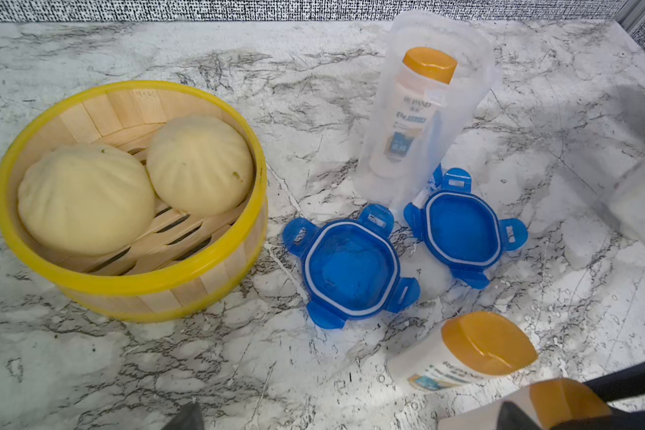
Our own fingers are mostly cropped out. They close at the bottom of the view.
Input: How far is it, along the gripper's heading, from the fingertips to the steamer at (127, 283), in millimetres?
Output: 92 millimetres.
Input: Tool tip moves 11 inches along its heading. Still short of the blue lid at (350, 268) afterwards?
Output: No.
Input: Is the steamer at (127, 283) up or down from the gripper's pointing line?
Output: Down.
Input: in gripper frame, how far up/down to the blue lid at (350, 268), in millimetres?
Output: 66 millimetres down.
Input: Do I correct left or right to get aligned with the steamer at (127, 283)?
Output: Left.
